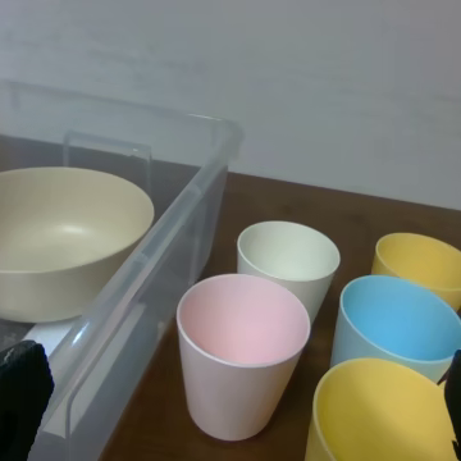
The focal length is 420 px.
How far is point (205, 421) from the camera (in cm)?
25.5
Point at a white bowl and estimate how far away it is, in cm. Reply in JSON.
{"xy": [31, 232], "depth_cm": 37.7}
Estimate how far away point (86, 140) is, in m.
0.410
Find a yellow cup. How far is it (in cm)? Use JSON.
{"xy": [415, 258], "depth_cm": 35.1}
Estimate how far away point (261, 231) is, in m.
0.335
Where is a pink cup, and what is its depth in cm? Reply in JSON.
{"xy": [243, 327], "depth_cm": 28.4}
